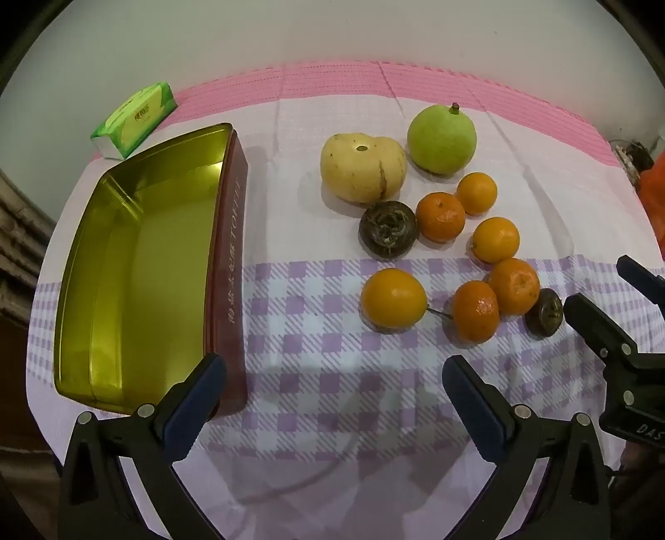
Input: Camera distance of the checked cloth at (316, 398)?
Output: 14.9 centimetres
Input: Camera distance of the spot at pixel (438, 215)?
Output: 16.5 centimetres
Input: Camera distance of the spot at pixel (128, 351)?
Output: 15.9 centimetres
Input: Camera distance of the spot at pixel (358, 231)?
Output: 18.1 centimetres
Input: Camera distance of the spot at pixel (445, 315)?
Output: 16.3 centimetres
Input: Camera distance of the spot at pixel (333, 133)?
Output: 24.0 centimetres
